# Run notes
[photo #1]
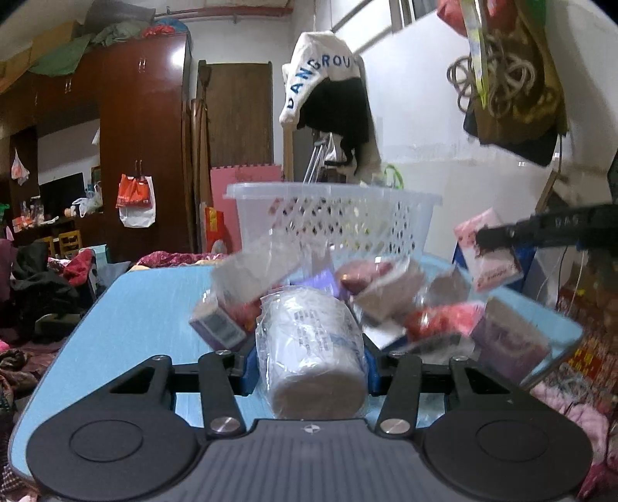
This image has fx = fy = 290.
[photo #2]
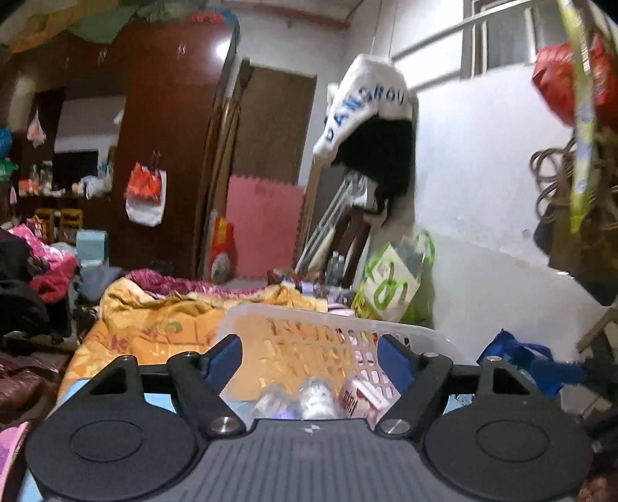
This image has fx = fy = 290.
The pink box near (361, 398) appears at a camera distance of 31 centimetres.
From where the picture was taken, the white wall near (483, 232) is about 84 centimetres away.
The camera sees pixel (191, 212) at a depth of 215 centimetres.
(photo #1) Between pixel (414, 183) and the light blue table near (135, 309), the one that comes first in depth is the light blue table near (135, 309).
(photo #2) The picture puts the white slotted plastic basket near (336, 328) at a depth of 34 centimetres.
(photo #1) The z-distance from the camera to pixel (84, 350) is 20 centimetres.
